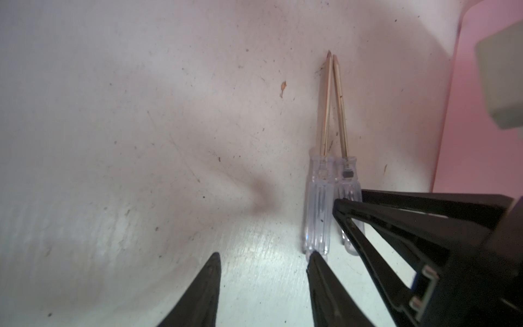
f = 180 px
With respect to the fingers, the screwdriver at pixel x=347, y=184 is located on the right.
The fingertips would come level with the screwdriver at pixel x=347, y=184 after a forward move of 5.3 cm.
